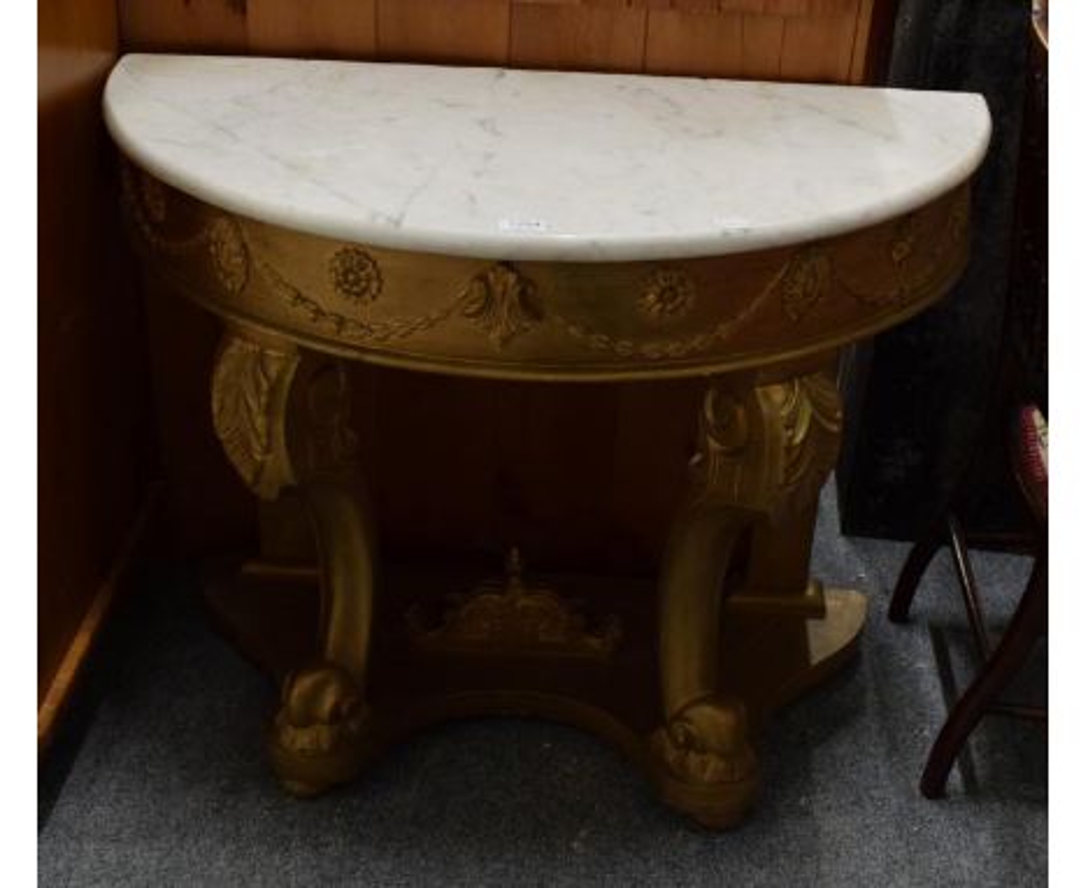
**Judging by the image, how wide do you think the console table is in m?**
~1.00 m.

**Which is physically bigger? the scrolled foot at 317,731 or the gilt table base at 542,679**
The gilt table base.

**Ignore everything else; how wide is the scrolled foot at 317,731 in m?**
~0.11 m.

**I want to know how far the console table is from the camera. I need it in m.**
~2.35 m.

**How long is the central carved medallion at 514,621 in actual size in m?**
~0.28 m.

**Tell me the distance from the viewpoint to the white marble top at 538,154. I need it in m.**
~2.49 m.

